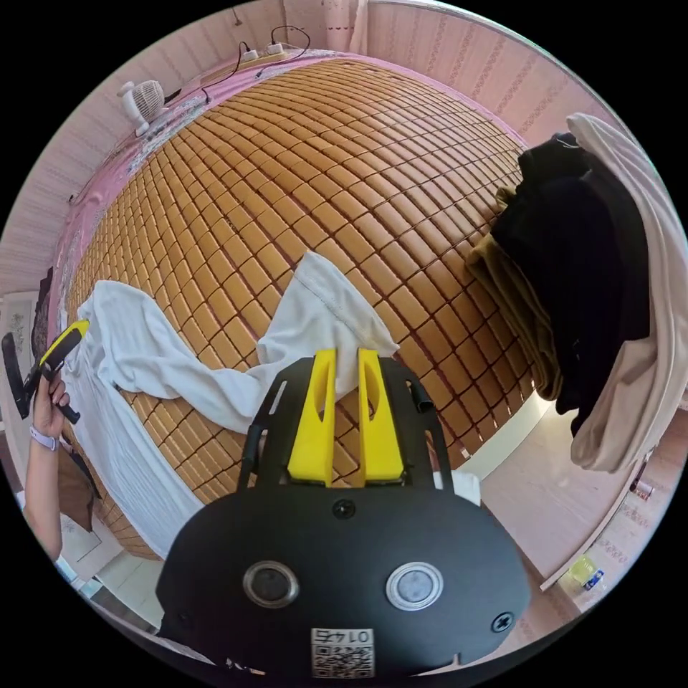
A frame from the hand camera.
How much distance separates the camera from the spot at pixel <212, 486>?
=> 193 millimetres
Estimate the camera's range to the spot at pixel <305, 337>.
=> 174 millimetres
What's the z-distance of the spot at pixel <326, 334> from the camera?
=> 172 millimetres
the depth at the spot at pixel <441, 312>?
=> 165 millimetres
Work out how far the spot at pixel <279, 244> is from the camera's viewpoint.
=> 173 millimetres
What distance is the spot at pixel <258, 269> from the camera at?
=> 175 millimetres
